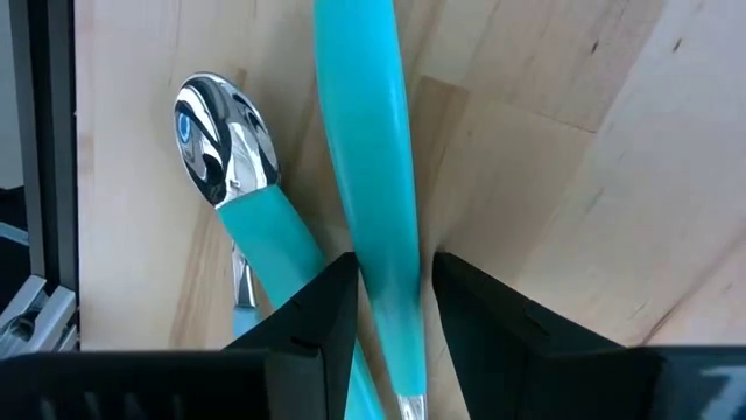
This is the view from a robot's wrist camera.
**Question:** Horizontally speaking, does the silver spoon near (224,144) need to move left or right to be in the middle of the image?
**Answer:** Right.

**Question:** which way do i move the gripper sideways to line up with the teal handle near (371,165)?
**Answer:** Left.

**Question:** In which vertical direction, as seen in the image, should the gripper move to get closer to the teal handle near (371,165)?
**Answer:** Up.

